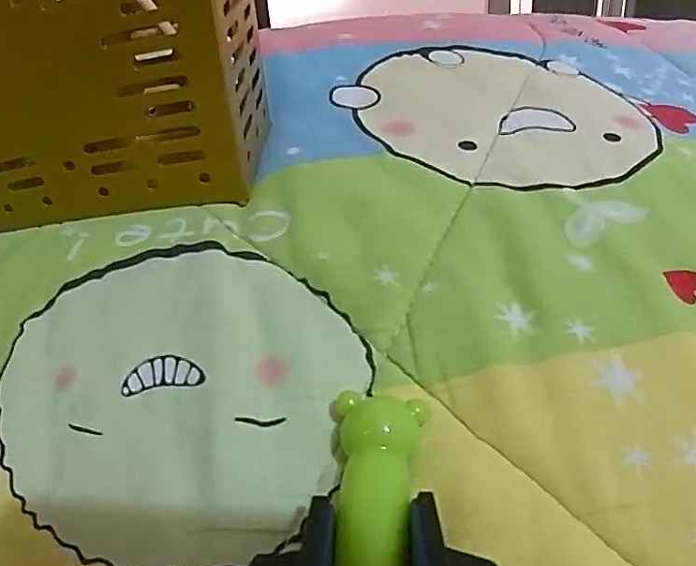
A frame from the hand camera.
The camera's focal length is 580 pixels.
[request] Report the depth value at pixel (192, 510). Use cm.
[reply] Approximately 12.6 cm.
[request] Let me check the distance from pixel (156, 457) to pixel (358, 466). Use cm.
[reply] Roughly 5.4 cm in a straight line.
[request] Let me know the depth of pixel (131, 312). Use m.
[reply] Roughly 0.177 m.
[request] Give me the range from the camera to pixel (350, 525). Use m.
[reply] It's 0.109 m away.
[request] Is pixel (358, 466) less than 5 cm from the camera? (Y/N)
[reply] N
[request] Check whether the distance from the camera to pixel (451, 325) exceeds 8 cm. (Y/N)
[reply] Y
